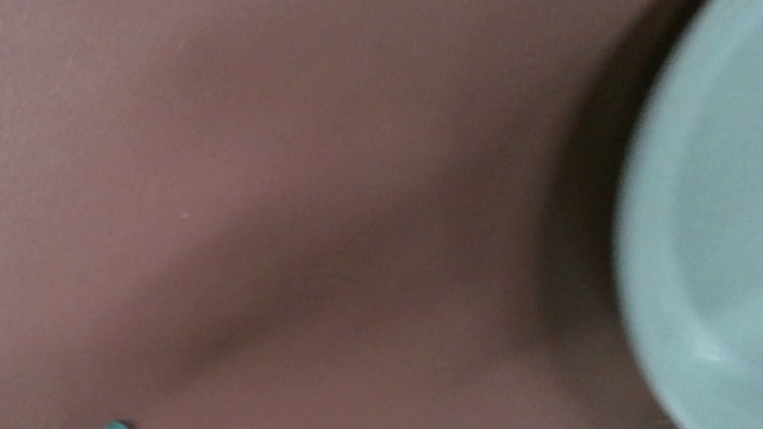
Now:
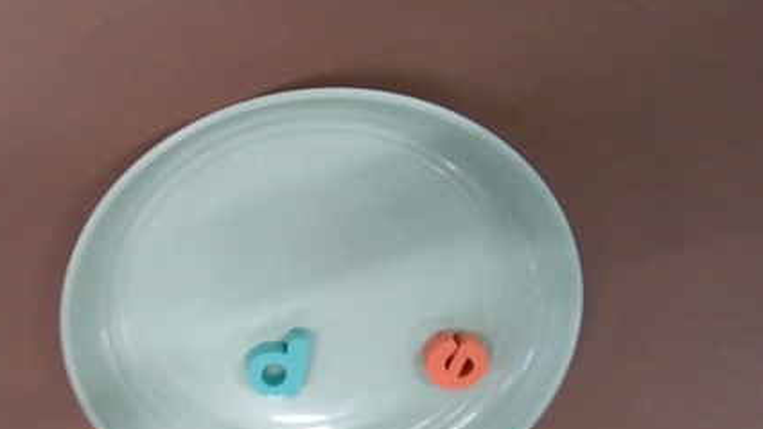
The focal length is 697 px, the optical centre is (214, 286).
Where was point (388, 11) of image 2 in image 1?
out of view
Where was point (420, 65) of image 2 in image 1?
out of view
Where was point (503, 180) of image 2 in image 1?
out of view
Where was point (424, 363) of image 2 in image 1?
out of view
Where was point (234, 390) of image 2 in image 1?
out of view
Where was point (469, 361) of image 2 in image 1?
out of view
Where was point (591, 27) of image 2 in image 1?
out of view
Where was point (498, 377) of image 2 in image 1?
out of view
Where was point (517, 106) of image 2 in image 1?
out of view
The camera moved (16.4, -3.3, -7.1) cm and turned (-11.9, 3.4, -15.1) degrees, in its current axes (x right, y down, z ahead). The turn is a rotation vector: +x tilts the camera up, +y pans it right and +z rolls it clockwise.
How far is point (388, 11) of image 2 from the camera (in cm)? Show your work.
In image 1: out of view, so can't triangulate
Depth ~ 23.1 cm
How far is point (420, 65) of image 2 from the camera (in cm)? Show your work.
In image 1: out of view, so can't triangulate
Depth ~ 23.9 cm
